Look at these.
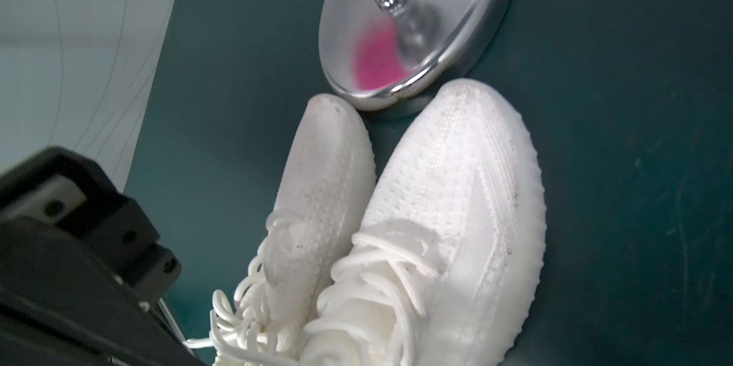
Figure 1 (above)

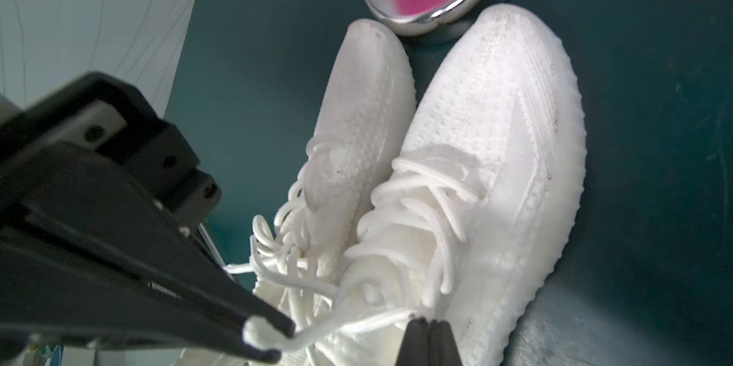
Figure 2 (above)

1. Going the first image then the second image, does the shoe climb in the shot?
Yes
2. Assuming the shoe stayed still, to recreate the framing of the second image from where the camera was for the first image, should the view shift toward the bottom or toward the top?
Toward the bottom
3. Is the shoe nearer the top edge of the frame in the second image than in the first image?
Yes
